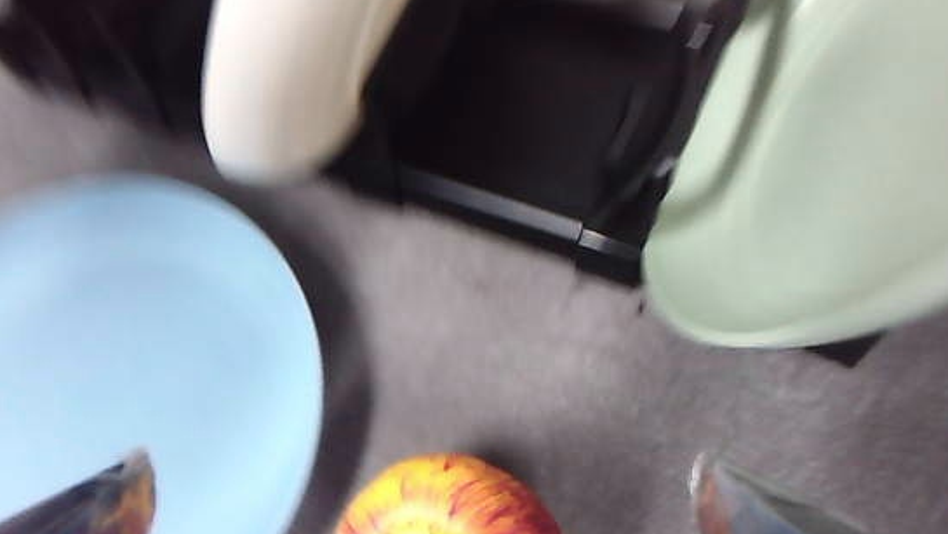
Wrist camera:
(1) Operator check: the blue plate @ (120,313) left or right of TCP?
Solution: I'm going with left.
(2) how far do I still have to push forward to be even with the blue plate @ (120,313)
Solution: Approx. 0.193 m.
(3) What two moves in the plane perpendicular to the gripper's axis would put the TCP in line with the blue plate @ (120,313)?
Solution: Shift 0.128 m to the left and 0.042 m down.
